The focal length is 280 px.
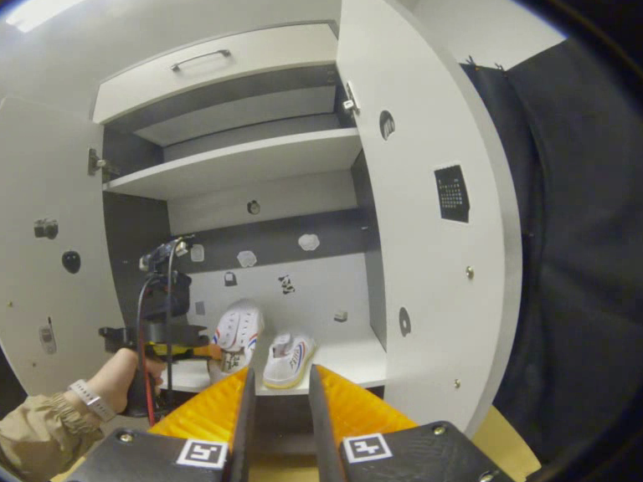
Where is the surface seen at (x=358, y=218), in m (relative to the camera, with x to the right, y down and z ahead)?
(0.097, -0.065, 0.692)

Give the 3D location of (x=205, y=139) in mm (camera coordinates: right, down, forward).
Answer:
(-309, -330, 659)

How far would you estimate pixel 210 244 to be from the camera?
0.70m

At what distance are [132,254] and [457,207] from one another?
1.948 ft

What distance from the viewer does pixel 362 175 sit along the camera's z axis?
533 millimetres

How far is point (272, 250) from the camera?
27.44 inches

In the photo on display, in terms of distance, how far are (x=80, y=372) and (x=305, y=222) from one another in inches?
24.60

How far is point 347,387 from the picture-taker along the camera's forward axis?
11.3cm

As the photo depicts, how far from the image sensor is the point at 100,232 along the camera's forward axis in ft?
1.23

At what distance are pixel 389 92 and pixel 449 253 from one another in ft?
0.61

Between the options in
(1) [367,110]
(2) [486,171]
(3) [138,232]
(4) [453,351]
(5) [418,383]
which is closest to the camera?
(2) [486,171]

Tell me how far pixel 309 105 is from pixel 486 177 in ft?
1.90

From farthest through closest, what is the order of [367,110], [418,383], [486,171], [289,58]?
[289,58], [367,110], [418,383], [486,171]

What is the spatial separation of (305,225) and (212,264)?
0.28 metres

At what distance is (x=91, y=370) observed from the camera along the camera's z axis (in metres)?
0.27

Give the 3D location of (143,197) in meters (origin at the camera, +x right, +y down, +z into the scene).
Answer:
(-0.429, -0.130, 0.555)

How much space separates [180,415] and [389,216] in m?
0.32

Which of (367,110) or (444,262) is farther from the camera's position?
(367,110)

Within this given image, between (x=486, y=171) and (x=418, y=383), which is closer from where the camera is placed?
(x=486, y=171)

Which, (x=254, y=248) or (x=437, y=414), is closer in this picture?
(x=437, y=414)

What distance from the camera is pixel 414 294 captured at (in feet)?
0.92

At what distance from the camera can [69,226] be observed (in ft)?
0.97

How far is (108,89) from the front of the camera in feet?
1.19
